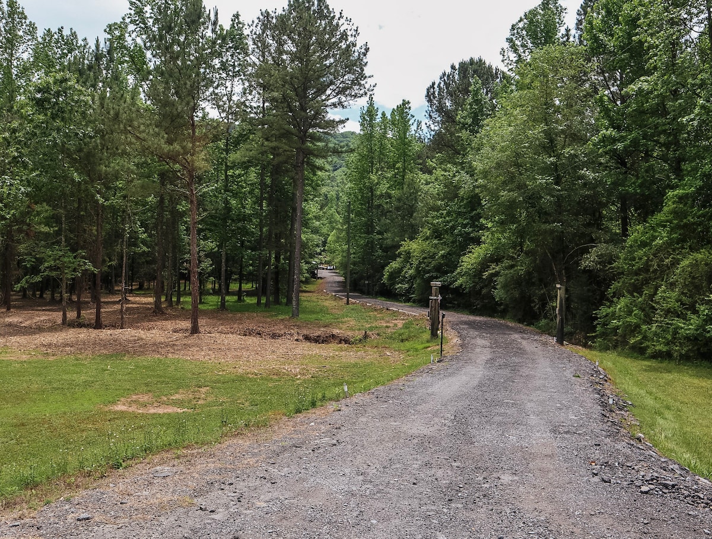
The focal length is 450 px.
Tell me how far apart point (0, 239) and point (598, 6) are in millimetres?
34192

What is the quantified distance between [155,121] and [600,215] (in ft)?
65.9

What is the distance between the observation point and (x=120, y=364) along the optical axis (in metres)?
14.1

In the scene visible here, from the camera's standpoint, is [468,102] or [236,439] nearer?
[236,439]

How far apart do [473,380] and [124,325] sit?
1938cm

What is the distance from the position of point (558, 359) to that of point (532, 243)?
9.01 metres

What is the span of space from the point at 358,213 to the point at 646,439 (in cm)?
4275

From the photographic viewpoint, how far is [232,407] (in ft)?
31.2

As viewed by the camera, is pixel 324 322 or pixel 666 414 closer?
pixel 666 414

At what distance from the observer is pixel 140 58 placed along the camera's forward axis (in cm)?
2777

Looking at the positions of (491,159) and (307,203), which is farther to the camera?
(307,203)

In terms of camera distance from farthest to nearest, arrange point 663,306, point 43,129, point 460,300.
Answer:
point 460,300 > point 43,129 > point 663,306

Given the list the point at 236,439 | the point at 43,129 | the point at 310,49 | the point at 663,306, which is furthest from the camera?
the point at 310,49

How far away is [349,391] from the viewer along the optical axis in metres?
10.2

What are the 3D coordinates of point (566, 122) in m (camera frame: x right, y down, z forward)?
(9.25, -6.47, 19.67)

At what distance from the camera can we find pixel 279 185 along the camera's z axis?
34406 millimetres

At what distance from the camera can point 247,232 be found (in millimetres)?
34156

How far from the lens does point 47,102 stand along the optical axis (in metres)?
19.4

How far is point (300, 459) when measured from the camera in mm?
5910

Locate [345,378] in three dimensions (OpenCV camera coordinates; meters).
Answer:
(-0.30, 3.01, 12.41)

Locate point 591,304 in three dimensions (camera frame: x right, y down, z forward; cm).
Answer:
(1020, 152, 1939)

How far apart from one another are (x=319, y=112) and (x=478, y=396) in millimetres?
19753

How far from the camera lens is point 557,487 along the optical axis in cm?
513
